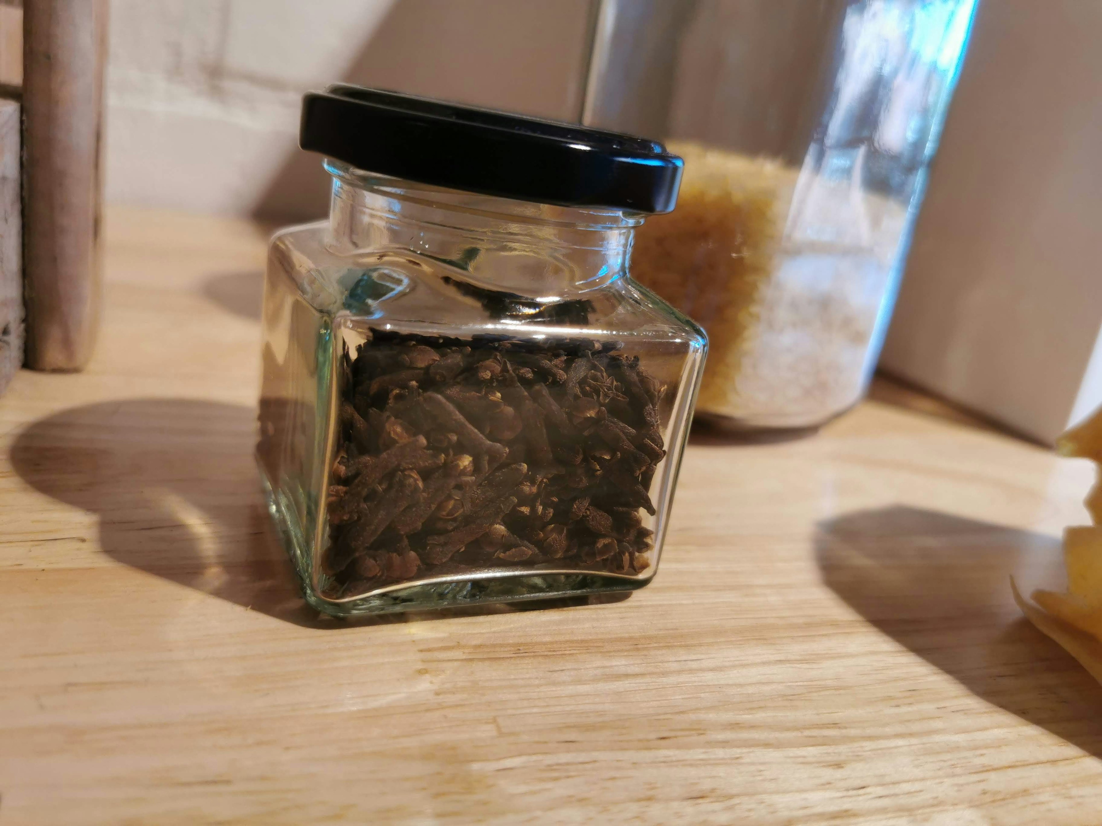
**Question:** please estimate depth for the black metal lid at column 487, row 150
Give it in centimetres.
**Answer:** Around 16.6 centimetres.

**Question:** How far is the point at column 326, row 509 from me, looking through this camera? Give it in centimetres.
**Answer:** Estimated at 17.5 centimetres.

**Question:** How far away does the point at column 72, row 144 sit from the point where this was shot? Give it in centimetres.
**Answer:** Maybe 22.7 centimetres.

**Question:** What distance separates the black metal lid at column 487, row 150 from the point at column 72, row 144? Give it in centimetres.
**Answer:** The distance is about 10.1 centimetres.

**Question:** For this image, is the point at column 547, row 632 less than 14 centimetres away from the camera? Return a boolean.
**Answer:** false

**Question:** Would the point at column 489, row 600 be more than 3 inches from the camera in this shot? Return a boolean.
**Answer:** true

